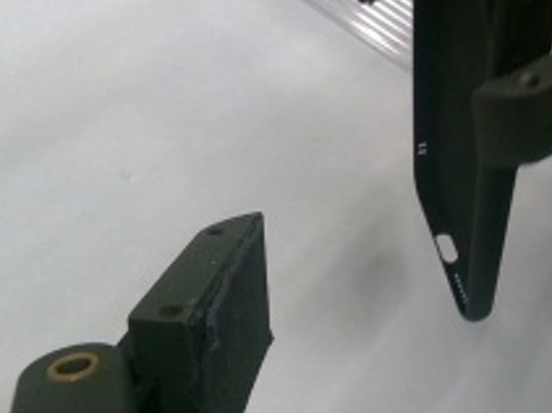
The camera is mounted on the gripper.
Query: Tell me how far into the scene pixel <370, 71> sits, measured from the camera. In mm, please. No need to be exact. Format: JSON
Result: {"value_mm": 335}
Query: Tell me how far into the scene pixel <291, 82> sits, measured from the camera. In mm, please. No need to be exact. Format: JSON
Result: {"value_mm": 316}
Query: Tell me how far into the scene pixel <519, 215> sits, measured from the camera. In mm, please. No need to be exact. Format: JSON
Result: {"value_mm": 298}
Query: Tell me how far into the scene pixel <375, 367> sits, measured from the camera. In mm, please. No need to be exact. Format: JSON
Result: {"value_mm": 232}
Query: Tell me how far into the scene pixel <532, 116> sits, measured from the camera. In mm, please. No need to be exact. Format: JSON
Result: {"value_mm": 116}
